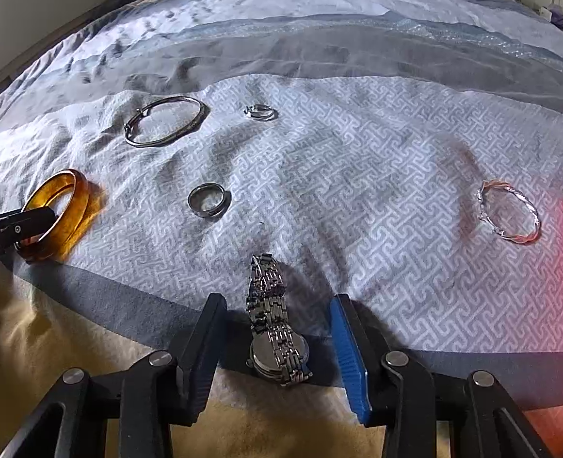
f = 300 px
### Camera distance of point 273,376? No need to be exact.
It's about 4 inches away.

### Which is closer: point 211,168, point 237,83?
The closer one is point 211,168.

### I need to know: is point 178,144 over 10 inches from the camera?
No.

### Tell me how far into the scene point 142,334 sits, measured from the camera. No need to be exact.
4 inches, roughly.

